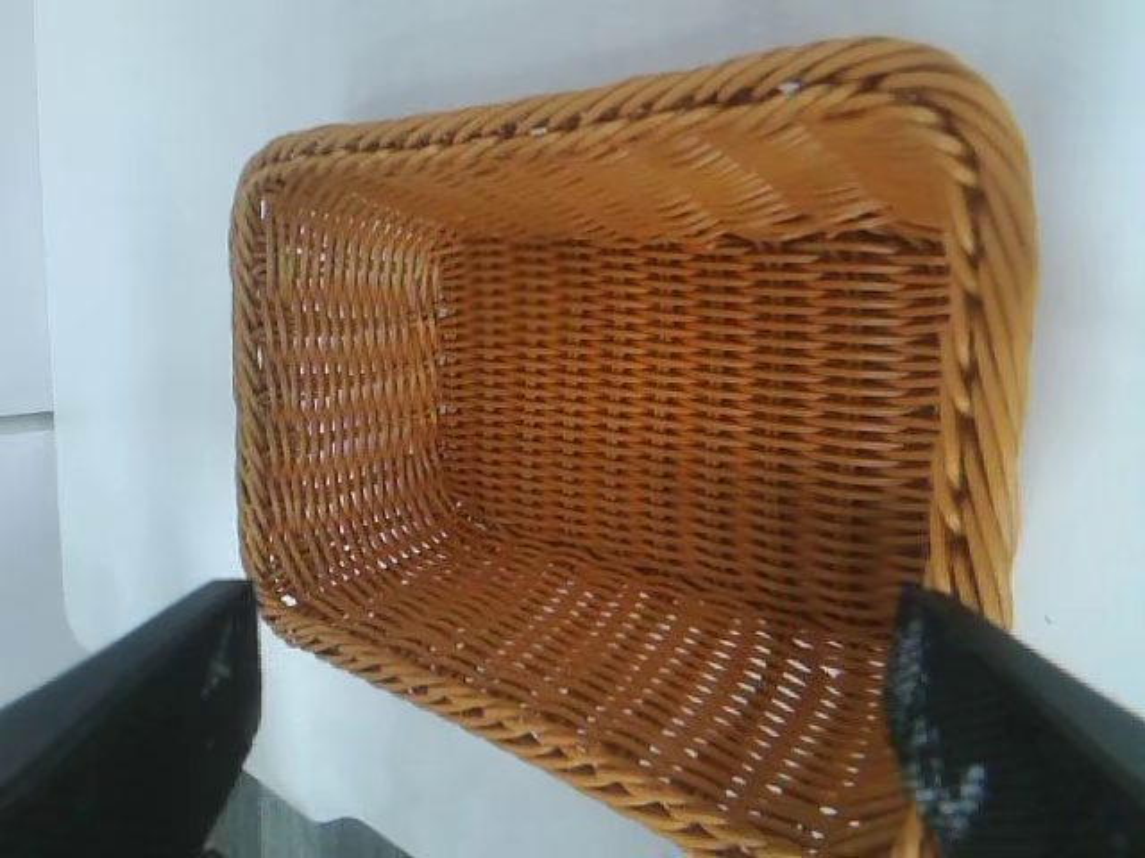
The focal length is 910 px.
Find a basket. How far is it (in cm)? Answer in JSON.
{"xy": [630, 376], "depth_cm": 32.8}
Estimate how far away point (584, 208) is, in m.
0.297
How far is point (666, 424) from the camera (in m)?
0.320
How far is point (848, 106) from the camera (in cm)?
18.8
